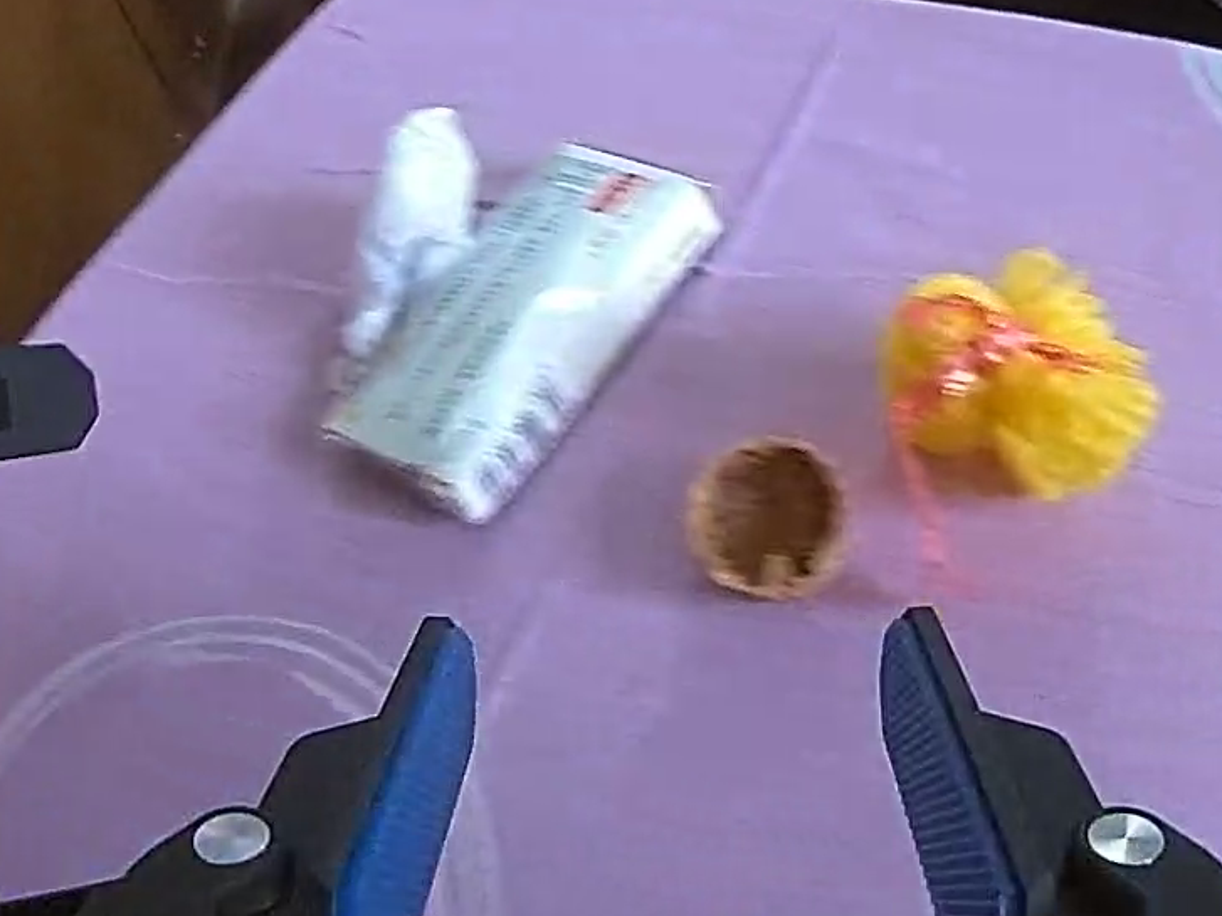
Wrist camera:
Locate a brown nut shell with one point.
(767, 515)

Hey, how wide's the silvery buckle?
not visible

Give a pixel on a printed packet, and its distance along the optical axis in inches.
(525, 347), 9.0 in

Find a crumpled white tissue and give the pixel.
(419, 221)

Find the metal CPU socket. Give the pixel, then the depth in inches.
not visible

